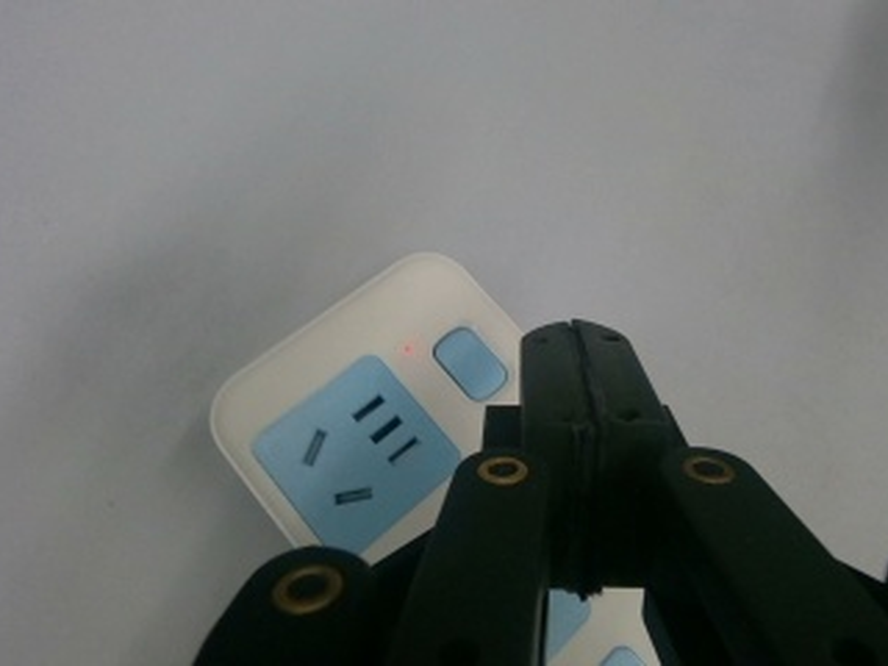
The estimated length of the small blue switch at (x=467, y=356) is 18 mm.
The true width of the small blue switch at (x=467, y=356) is 12 mm.
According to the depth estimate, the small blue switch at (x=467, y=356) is 147 mm from the camera.
